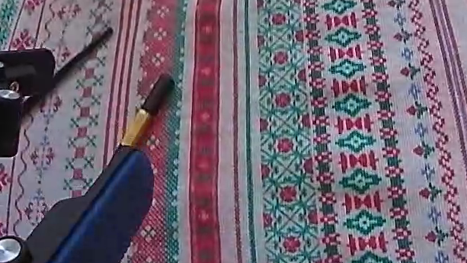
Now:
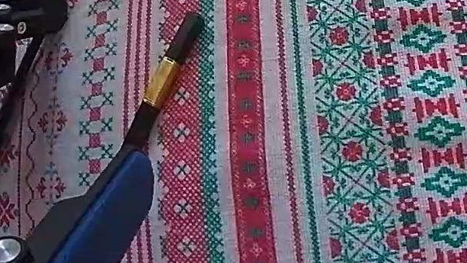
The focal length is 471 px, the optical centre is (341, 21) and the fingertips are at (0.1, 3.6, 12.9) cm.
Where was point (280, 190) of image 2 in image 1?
[228, 222]
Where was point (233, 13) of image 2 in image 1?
[199, 77]
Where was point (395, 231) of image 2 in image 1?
[320, 260]
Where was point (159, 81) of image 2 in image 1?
[135, 129]
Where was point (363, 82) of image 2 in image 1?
[300, 138]
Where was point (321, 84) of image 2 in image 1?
[266, 138]
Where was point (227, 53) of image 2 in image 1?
[191, 110]
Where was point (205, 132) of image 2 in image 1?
[170, 172]
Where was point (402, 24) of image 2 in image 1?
[335, 92]
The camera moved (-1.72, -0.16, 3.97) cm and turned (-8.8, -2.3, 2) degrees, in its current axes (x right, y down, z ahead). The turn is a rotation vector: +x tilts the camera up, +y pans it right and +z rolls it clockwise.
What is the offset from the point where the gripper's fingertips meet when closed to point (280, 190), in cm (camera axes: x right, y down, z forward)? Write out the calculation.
In image 1: (228, 222)
Lens distortion: too large to triangulate
Depth by eye ~ 16.1 cm
Right of the camera ~ -2.2 cm
Down from the camera ~ 6.1 cm
Offset = (right, down, depth) - fingertips = (-2.2, 6.1, 16.1) - (0.1, 3.6, 12.9) = (-2.3, 2.5, 3.2) cm
Would the fingertips close on that exact spot? no
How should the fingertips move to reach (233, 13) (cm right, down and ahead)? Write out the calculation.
In image 1: (199, 77)
Lens distortion: too large to triangulate
Depth by eye ~ 18.9 cm
Right of the camera = (x - centre x) * depth / focal length = (233 - 341) * 18.9 / 471 = -4.3 cm
Down from the camera = (y - centre y) * depth / focal length = (13 - 21) * 18.9 / 471 = -0.3 cm
Offset = (right, down, depth) - fingertips = (-4.3, -0.3, 18.9) - (0.1, 3.6, 12.9) = (-4.4, -3.9, 6.0) cm
Would the fingertips close on that exact spot? no
